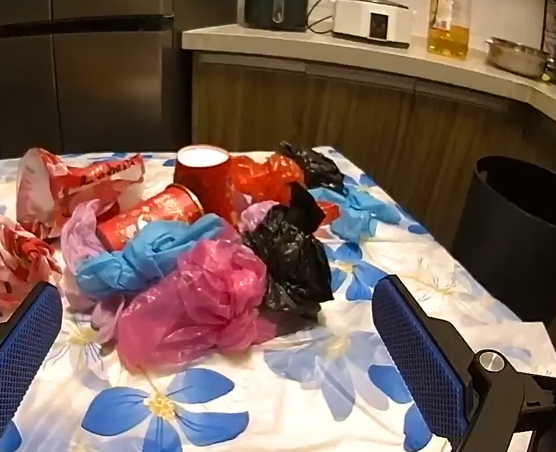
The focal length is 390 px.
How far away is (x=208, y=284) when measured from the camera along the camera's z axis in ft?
0.80

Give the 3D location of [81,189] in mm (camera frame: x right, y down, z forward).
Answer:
(-181, -31, 319)

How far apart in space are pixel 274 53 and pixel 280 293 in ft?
2.58

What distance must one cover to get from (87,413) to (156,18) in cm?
88.0

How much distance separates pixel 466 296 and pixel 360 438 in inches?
8.05

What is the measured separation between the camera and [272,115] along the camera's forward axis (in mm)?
1011

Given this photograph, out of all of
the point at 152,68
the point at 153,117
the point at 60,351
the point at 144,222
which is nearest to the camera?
the point at 60,351

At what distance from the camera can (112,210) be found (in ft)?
1.21

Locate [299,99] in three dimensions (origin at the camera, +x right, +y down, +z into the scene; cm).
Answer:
(6.3, -33.4, 97.5)

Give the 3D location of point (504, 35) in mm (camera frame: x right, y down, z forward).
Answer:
(968, -720, 1220)

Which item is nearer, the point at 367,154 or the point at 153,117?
the point at 153,117

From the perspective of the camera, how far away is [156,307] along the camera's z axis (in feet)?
0.80

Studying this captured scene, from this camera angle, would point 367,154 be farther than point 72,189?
Yes

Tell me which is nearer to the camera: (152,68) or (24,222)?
(24,222)

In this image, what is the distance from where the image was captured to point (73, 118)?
38.02 inches

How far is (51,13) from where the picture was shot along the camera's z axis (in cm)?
80.0

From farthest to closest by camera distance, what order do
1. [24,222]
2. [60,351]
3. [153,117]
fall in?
[153,117], [24,222], [60,351]

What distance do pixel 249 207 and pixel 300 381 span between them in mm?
183

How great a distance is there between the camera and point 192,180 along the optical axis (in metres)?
0.34

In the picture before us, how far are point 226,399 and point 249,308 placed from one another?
0.217 feet

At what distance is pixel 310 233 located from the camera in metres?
0.30

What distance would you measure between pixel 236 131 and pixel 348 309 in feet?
2.71

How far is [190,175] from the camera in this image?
0.34 m
